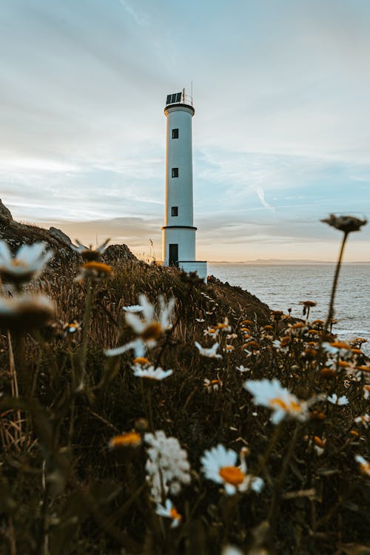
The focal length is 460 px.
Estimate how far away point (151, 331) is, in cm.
40.8
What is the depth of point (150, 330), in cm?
40.8
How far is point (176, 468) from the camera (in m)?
0.398
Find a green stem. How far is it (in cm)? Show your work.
Location: (280, 486)
Opposite edges: (271, 545), (297, 424)
Apparent span = √((297 - 271)² + (545 - 424)²) = 124 px
Actual span ≈ 9.5 cm
Distance from the camera = focal length × actual span / apparent span = 460 × 9.5 / 124 = 35.2 cm
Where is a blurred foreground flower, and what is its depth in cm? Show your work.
Location: (279, 399)
Opposite edges: (244, 383), (308, 414)
Apparent span = √((308 - 244)² + (414 - 383)²) = 71 px
Actual span ≈ 5.3 cm
Distance from the camera = focal length × actual span / apparent span = 460 × 5.3 / 71 = 34.3 cm
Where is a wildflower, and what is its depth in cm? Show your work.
Location: (166, 465)
Opposite edges: (160, 431), (172, 494)
Apparent span = √((172 - 160)² + (494 - 431)²) = 64 px
Actual span ≈ 5.6 cm
Distance from the camera = focal length × actual span / apparent span = 460 × 5.6 / 64 = 40.2 cm
